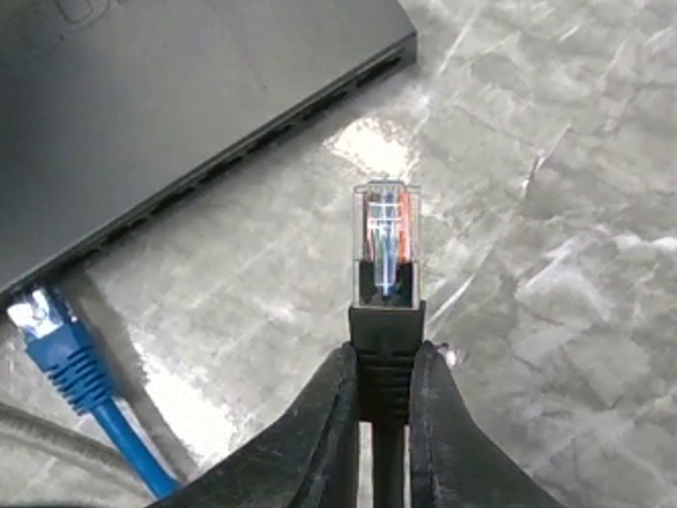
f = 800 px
Please determine how far apart pixel (665, 323) and pixel (45, 266) are. In mm, please. No need to be exact. Approximately 158 mm.
At what distance from the camera does pixel (368, 278) appear? In mm, please. No need to be exact. Somewhere near 141 mm.
depth from camera for pixel (463, 466)
In mm, please. No need to be exact. Approximately 89 mm.
Give me the range from the camera to pixel (402, 115). In mm, please. No need to be exact. It's about 216 mm away.
